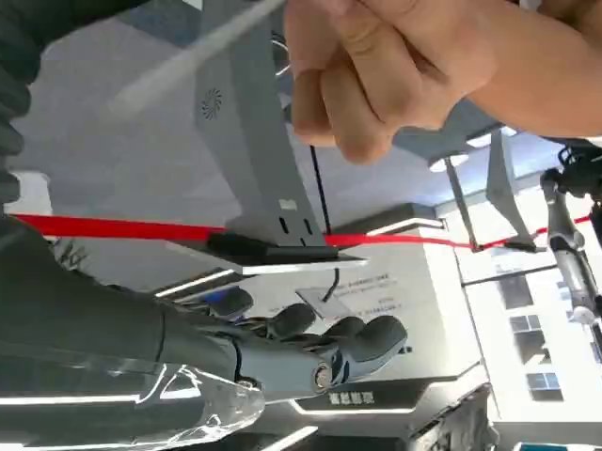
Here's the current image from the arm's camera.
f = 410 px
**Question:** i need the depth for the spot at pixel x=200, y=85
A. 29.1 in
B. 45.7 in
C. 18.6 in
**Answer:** B

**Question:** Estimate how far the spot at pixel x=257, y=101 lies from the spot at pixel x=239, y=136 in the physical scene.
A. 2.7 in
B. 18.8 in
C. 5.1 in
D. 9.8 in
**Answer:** C

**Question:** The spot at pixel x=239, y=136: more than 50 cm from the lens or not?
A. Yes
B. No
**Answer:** A

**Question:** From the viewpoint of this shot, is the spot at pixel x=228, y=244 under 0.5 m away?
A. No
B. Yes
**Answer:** A

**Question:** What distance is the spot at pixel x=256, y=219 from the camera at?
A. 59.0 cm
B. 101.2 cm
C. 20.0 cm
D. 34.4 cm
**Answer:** B

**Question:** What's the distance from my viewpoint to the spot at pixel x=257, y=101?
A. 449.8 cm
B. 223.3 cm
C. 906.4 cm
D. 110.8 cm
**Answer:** D

